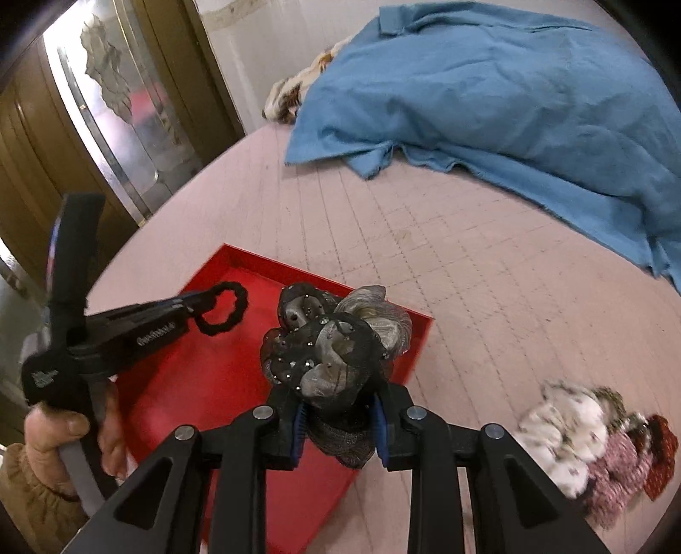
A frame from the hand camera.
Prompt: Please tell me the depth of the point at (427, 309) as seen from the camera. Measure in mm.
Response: 223 mm

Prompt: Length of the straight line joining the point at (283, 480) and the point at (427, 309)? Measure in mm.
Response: 186 mm

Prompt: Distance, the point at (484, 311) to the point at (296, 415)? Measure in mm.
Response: 199 mm

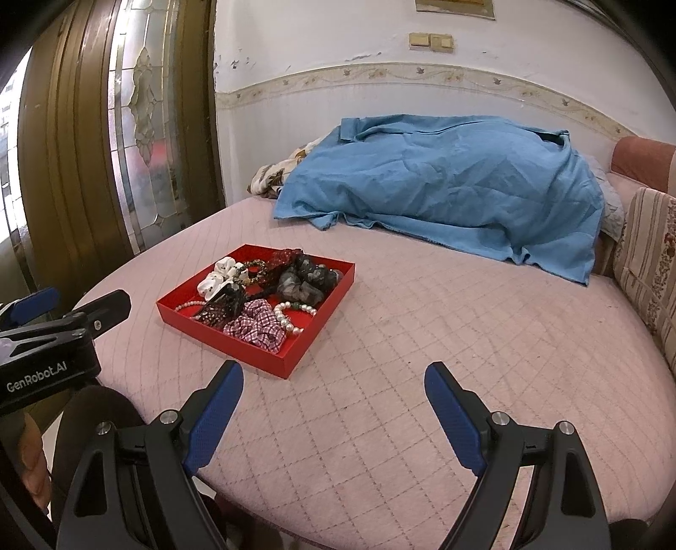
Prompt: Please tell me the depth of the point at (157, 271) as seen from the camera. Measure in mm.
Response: 500 mm

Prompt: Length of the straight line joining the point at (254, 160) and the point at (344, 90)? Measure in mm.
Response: 592 mm

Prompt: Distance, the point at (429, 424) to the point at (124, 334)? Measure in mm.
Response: 453 mm

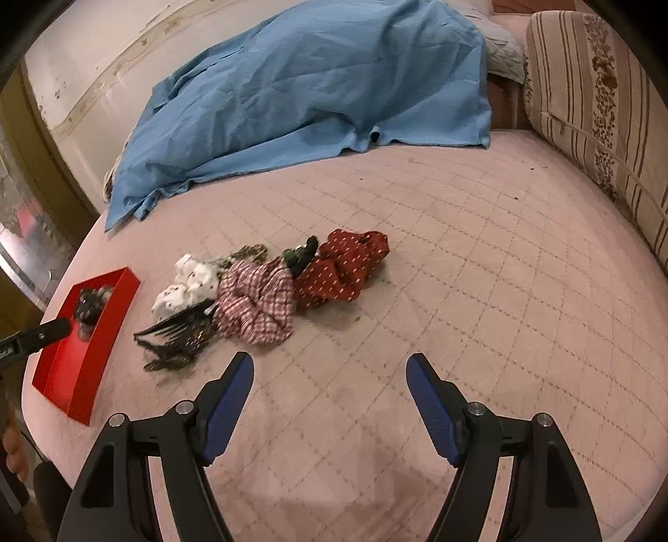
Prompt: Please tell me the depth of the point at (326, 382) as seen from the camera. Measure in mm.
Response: 175 mm

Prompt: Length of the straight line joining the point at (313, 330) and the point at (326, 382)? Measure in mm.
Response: 46 mm

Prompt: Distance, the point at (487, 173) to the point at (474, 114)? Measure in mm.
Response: 173 mm

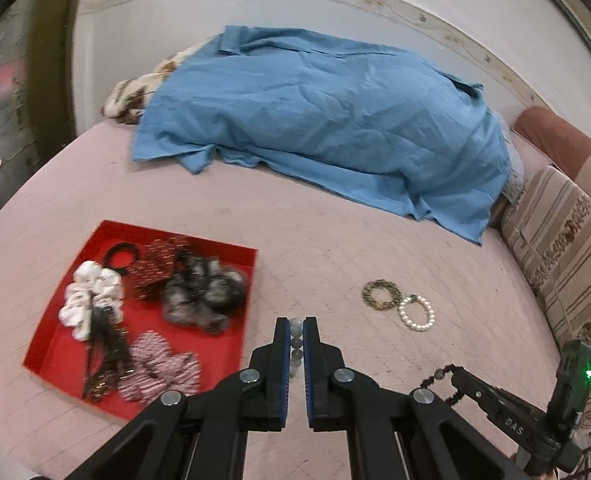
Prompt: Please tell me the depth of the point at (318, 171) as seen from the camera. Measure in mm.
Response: 560 mm

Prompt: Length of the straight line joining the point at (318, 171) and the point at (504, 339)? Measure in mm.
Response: 539 mm

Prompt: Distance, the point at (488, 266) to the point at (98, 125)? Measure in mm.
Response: 1173 mm

